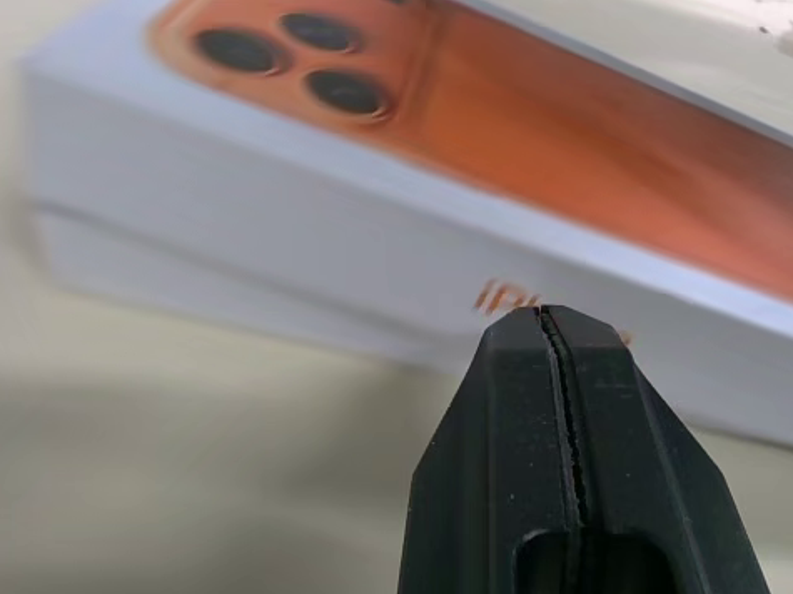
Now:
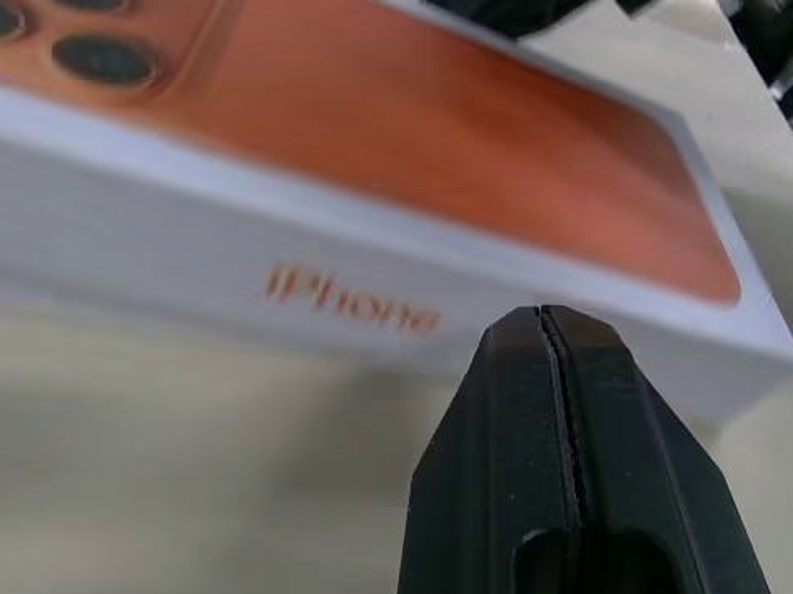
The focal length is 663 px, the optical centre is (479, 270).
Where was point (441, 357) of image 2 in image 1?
hidden
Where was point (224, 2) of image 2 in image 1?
[429, 49]
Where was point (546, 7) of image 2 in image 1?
moved
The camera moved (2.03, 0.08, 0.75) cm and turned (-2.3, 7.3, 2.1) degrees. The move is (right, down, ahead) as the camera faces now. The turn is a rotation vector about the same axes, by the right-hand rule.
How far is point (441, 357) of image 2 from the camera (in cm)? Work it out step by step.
In image 1: hidden, so can't triangulate
Depth: about 12.6 cm
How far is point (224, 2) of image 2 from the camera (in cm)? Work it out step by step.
In image 1: (429, 49)
Lens distortion: small
With the camera's turn undone = (429, 49) rotated by (2.3, -7.3, -2.1) degrees = (332, 18)
Shift in x = 332 - 224 = 108 px
Pixels from centre = 332 - 479 = -147 px
Depth = (focal length * move right - pixels from centre * move ahead) / shift = (663 * 2.03 - (-147) * 0.75) / 108 = (1345.89 - (-110.25)) / 108 = 1456.14 / 108 = 13.5 cm
